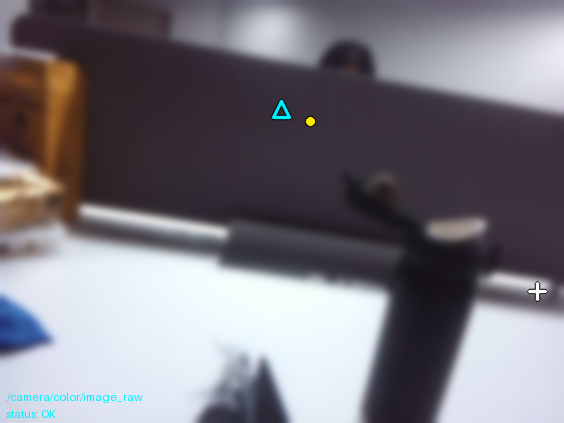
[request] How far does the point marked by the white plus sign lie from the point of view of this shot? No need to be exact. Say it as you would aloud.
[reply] eight hundred thirteen millimetres
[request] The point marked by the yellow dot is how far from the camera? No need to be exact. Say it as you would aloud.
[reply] seven hundred five millimetres
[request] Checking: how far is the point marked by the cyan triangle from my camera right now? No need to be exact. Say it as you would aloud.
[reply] six hundred ninety-eight millimetres
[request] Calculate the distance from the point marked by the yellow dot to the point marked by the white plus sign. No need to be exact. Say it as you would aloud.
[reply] five hundred seventy-seven millimetres
